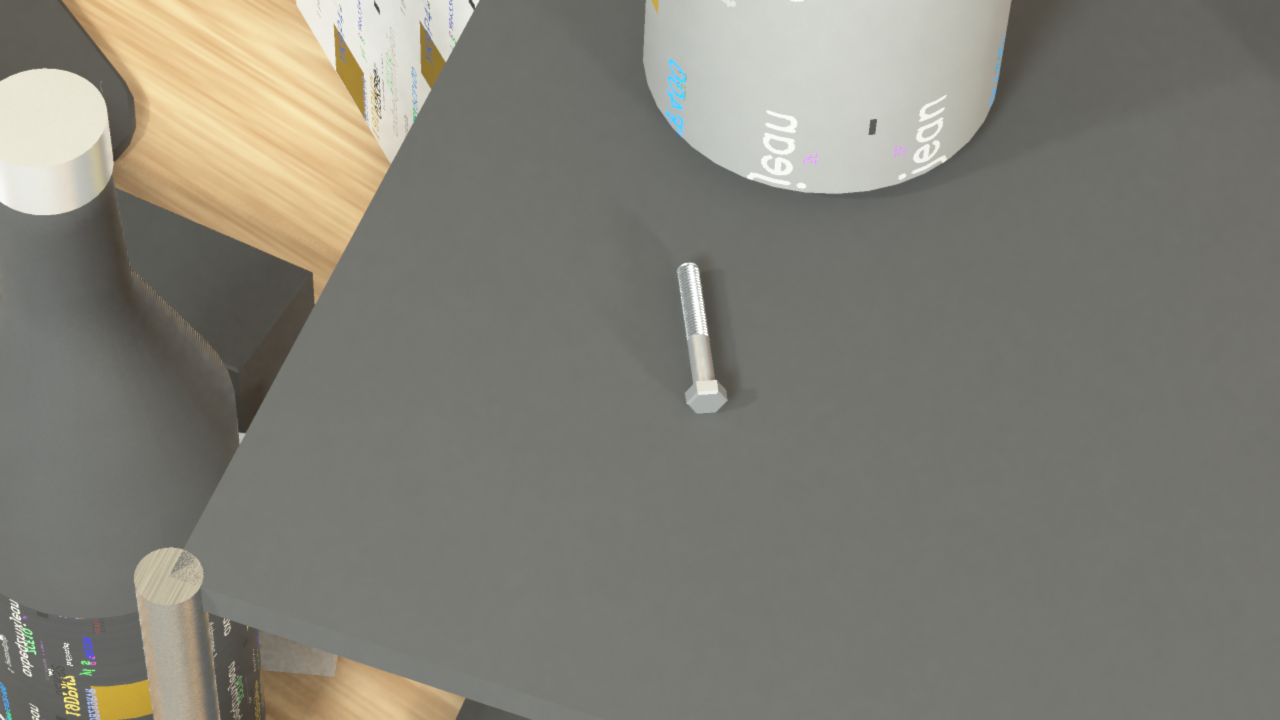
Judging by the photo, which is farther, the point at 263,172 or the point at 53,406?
the point at 263,172

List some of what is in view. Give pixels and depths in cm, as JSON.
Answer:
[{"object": "bolt", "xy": [698, 344], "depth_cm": 79.1}]

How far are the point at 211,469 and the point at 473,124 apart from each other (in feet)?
0.43

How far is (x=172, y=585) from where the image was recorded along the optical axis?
0.76 metres

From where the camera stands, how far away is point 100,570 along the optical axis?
911mm

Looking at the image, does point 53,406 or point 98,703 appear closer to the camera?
point 53,406

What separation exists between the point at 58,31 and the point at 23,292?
393mm

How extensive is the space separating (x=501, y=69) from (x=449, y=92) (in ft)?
0.05

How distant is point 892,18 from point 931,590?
0.12 metres

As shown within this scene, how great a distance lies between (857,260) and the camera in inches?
32.09

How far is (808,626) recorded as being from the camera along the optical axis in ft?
2.48

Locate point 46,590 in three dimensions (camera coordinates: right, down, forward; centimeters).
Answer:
(-15.1, 5.8, 91.9)

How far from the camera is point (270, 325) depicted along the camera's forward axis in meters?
1.09

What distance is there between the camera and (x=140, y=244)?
1112 millimetres

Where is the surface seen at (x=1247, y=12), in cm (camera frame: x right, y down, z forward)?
(14.5, -8.3, 86.5)

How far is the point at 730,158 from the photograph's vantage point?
32.24 inches

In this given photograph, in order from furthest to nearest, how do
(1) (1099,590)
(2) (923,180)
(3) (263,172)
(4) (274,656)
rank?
(3) (263,172) → (4) (274,656) → (2) (923,180) → (1) (1099,590)

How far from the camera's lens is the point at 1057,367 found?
0.80 meters
